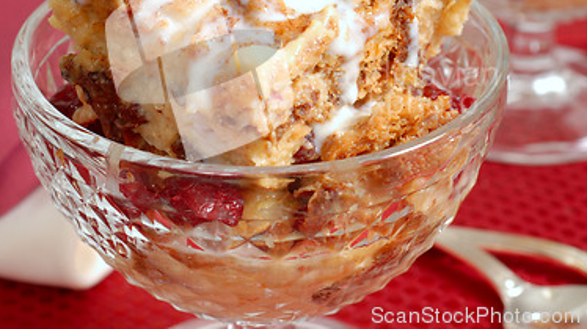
For this photo, is the goblet pedestal base at (567, 112) or the dried cranberry at (203, 201) closer to the camera? dried cranberry
Quick one: is the dried cranberry at (203, 201) under 0.8 in wide? Yep
